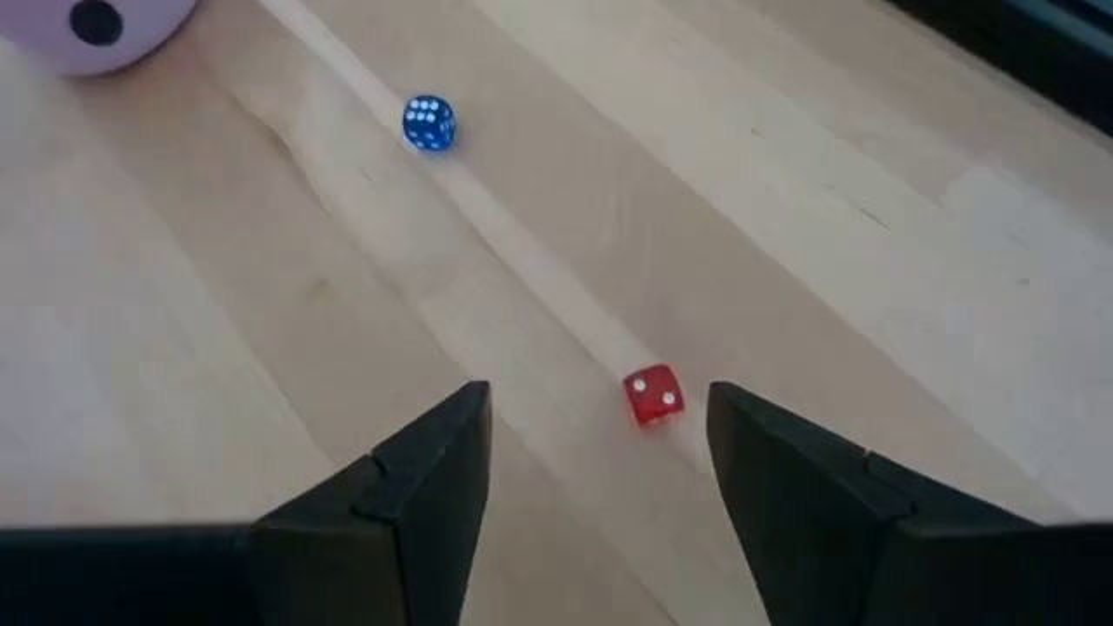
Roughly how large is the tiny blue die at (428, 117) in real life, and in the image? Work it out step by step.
Actual size ≈ 1.8 cm
Opposite edges: (428, 96), (428, 150)
Apparent size = 150 - 96 = 54 px
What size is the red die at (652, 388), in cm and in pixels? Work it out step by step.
Actual size ≈ 1.4 cm
Opposite edges: (645, 369), (663, 416)
Apparent size = sqrt((663 - 645)^2 + (416 - 369)^2) = 50 px
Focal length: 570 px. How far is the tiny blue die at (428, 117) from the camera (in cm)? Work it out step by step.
Depth = focal length * actual size / apparent size = 570 * 1.8 / 54 = 19.0 cm
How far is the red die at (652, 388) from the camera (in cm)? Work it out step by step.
Depth = focal length * actual size / apparent size = 570 * 1.4 / 50 = 16.0 cm
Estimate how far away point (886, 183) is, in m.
0.176
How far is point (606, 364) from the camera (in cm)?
17.0
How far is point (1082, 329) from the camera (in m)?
0.157
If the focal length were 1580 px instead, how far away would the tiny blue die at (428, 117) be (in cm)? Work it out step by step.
Depth = focal length * actual size / apparent size = 1580 * 1.8 / 54 = 52.7 cm
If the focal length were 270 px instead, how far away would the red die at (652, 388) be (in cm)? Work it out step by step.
Depth = focal length * actual size / apparent size = 270 * 1.4 / 50 = 7.6 cm
